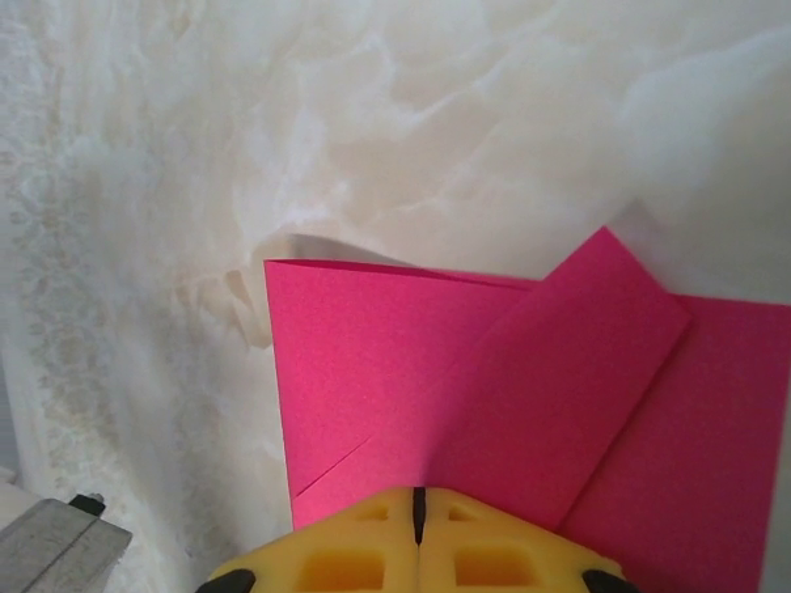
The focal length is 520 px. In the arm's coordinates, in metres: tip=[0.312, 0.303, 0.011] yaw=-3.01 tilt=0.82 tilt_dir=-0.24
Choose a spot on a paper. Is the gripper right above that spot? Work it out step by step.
Paper: at (493, 389)
Spot straight below the gripper: (432, 509)
Offset right in the image ≈ 0.014 m
Offset up in the image ≈ 0.026 m
Image right, in the arm's axes = (cos(yaw), sin(yaw)) = (cos(-3.01), sin(-3.01)) = (-0.991, -0.131)
Image up, in the arm's axes = (-sin(yaw), cos(yaw)) = (0.131, -0.991)
Move = offset right × image right + offset up × image up = 0.014 × (-0.991, -0.131) + 0.026 × (0.131, -0.991) = (-0.010, -0.028) m
Target = tip + move = (0.312, 0.303) + (-0.010, -0.028) = (0.302, 0.275) m
Distance to move = √((-0.010)² + (-0.028)²) = 0.030 m
Lined up (within 0.02 m)? 0.030 ≥ 0.02, so no
